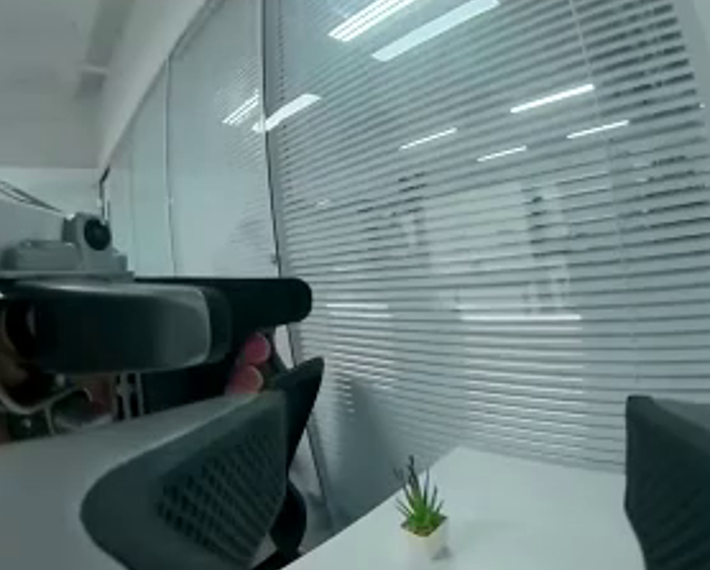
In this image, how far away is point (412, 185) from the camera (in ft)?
2.52

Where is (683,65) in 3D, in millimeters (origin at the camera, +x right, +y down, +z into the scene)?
(444, -292, 348)

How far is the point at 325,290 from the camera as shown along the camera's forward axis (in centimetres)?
105.3

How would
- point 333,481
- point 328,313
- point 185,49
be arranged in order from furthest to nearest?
1. point 185,49
2. point 333,481
3. point 328,313

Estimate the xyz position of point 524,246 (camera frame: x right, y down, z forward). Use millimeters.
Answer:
(284, -59, 604)

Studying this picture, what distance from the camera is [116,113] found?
3375 millimetres

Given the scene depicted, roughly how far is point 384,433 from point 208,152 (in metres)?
1.31

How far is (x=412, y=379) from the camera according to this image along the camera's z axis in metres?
0.87

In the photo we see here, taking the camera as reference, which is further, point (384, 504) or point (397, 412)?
point (397, 412)

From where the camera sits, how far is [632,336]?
49.4 centimetres

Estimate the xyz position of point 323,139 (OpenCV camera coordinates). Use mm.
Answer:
(-94, -376, 977)

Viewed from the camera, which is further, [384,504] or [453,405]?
[453,405]

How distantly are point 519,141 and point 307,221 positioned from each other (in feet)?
2.12

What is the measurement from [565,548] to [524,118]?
643mm

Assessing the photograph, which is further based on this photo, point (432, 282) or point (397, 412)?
point (397, 412)

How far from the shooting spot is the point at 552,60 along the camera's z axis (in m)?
0.49

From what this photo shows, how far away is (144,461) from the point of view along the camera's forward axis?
0.202 feet

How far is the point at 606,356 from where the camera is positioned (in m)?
0.53

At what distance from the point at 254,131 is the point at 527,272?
1.03m

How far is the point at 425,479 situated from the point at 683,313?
51.0cm

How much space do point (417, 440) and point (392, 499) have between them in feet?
0.87

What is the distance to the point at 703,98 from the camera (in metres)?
0.33

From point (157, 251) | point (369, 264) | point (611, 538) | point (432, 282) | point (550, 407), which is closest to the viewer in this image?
point (611, 538)
